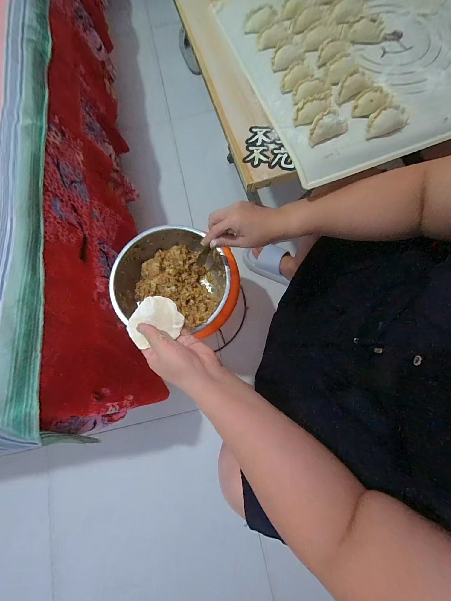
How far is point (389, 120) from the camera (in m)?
0.309
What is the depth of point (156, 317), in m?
0.317
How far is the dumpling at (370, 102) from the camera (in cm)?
32.6
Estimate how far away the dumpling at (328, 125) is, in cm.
32.0
